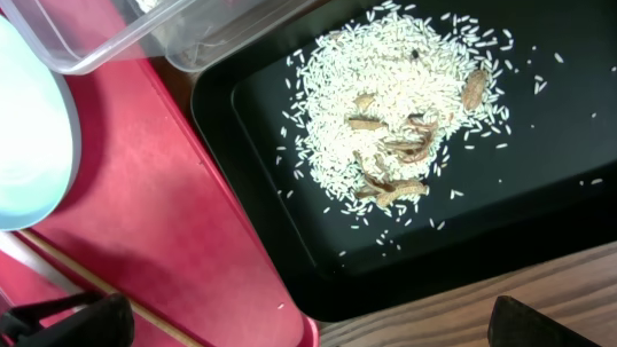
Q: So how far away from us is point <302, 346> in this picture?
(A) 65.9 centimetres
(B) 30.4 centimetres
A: B
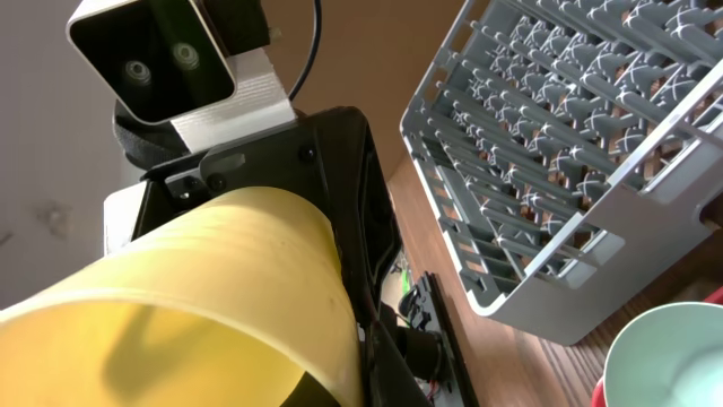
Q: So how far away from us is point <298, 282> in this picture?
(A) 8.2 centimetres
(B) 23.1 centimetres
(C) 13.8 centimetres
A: A
